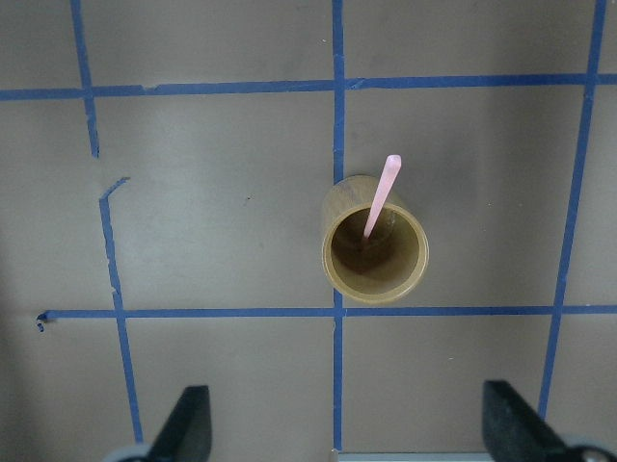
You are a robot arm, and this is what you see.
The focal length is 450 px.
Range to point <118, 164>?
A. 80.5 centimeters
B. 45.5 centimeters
B
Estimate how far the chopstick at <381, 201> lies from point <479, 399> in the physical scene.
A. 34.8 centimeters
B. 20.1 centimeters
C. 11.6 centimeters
A
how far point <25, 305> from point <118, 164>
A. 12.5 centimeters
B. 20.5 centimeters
B
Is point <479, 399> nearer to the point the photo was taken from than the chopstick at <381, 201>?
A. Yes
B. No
B
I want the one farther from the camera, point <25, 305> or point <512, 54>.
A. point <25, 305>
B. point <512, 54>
A
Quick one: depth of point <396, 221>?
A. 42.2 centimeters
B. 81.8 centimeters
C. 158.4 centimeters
A
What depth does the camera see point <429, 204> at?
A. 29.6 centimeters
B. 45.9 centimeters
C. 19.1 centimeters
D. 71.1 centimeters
B
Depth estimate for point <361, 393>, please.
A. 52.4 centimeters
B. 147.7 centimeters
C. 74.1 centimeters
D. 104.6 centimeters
A
